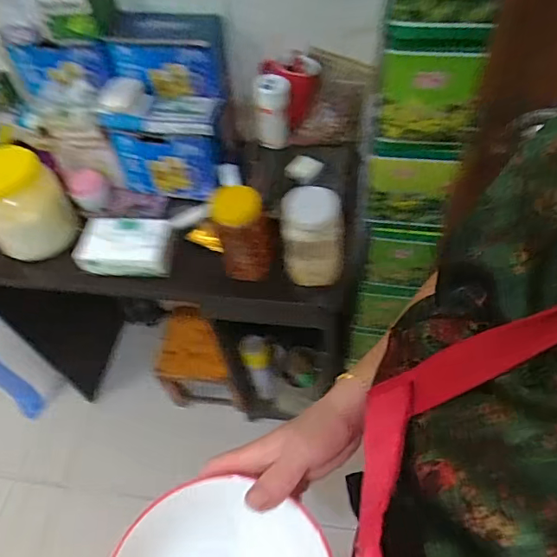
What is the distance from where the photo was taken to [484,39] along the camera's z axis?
596 millimetres

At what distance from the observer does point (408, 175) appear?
0.783 meters

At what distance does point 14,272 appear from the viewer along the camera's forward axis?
0.876m

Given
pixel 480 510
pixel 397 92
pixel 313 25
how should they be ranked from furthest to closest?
pixel 313 25 > pixel 397 92 > pixel 480 510

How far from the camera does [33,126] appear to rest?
2.877 ft

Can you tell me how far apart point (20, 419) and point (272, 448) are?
4.334ft

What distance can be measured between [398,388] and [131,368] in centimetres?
126.6

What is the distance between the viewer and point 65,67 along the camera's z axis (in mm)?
869

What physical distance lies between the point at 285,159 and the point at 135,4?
36.7cm

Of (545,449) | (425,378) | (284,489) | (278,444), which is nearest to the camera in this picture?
(545,449)

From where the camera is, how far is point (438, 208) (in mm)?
828

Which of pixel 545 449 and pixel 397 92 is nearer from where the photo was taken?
pixel 545 449

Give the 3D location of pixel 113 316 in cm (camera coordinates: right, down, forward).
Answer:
(-45.9, 10.7, 137.6)

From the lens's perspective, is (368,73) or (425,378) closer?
(425,378)

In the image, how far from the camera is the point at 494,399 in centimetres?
26.0

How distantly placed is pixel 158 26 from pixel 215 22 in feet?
0.314

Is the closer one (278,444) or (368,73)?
(278,444)

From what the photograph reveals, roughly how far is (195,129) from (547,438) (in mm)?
752

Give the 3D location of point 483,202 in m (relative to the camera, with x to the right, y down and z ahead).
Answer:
(0.125, -0.046, 0.299)

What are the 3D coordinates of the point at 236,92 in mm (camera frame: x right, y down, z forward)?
(-77, -341, 904)

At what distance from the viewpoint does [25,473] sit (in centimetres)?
137.9

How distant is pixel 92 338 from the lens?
136.9 cm

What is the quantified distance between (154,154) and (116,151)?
0.250 feet
